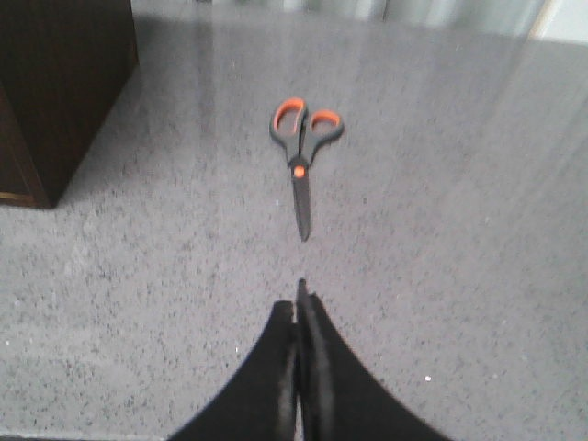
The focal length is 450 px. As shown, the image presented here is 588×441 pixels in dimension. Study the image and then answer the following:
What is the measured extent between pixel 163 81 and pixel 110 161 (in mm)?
147

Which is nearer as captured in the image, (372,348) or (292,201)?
(372,348)

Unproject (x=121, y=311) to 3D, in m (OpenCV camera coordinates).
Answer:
(-0.119, 0.072, 0.319)

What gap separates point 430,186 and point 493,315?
0.471ft

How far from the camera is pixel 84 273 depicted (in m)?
0.34

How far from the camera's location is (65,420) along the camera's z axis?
268 mm

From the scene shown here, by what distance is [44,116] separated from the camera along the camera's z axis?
1.122 feet

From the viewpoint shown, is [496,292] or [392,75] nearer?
[496,292]

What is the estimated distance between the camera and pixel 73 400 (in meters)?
0.28

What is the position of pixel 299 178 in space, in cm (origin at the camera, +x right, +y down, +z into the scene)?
(0.7, -2.9, 42.7)

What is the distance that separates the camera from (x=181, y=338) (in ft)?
1.02

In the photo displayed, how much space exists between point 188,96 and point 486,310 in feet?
1.22

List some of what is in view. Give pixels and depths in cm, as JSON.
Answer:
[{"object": "scissors", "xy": [301, 155], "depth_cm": 44.9}]

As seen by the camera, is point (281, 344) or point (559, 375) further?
point (559, 375)

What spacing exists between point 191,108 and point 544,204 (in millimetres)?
376

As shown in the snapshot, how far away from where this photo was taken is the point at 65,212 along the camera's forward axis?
374 mm

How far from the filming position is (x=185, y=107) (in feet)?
1.62

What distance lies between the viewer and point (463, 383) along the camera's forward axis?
12.25 inches
